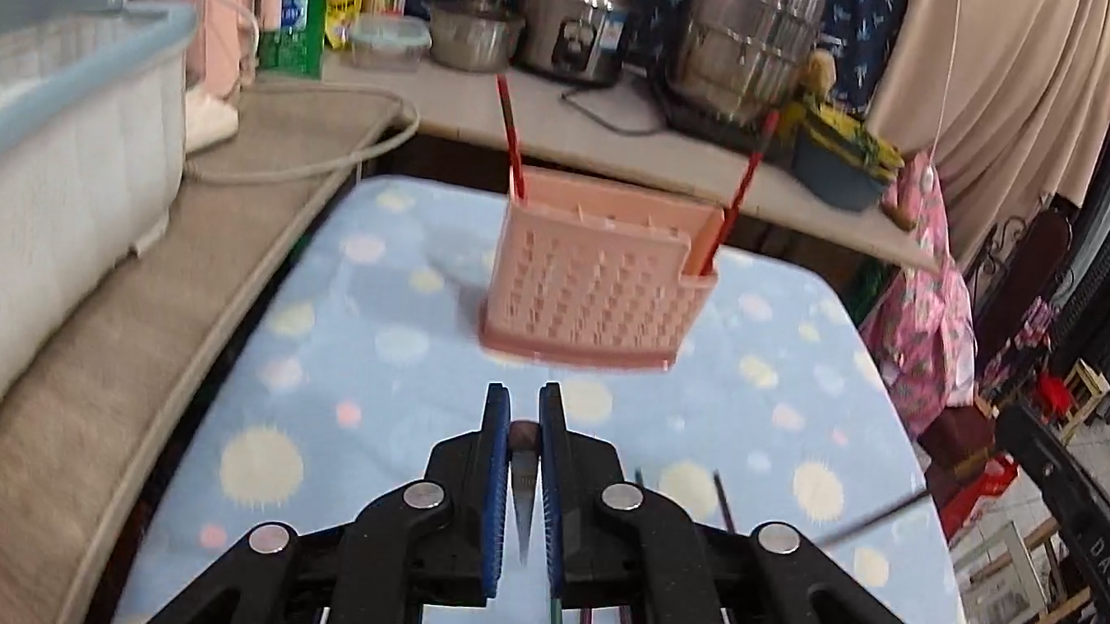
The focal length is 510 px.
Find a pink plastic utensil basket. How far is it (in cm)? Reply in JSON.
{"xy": [588, 286], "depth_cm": 38.9}
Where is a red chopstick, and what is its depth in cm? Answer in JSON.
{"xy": [515, 164], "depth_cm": 38.4}
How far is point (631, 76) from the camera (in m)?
1.164
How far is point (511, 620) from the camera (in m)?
0.255
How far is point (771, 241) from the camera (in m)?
0.903
